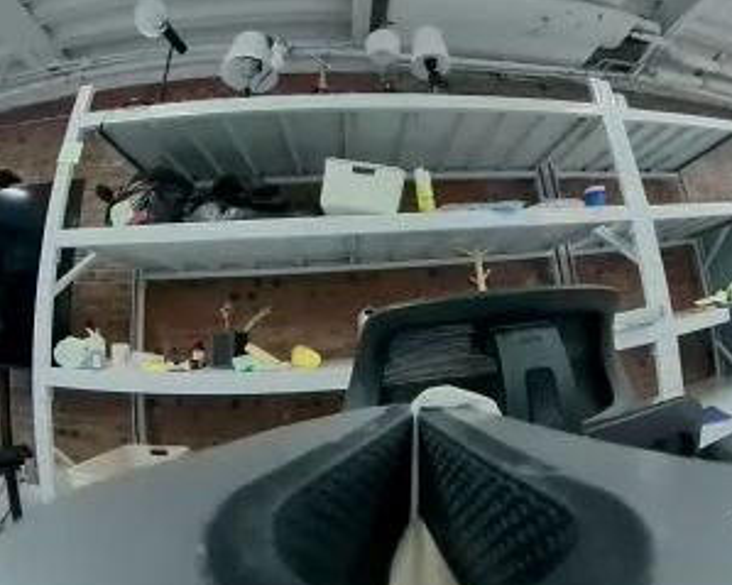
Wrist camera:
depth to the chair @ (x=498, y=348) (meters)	0.295
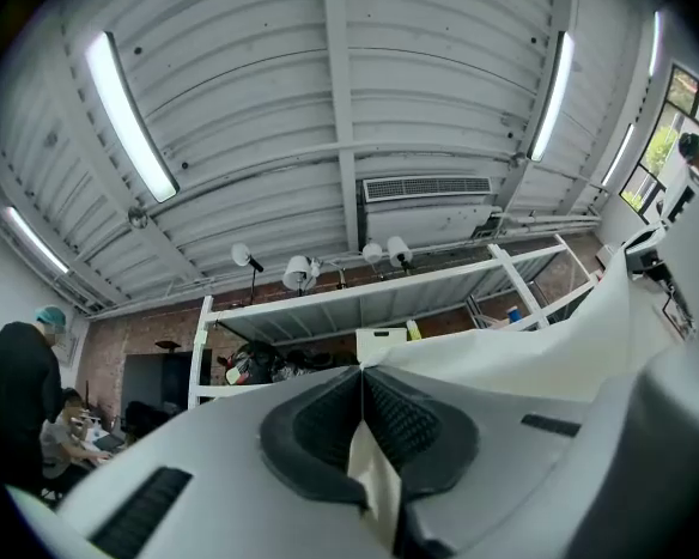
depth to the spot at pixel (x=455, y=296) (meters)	1.314
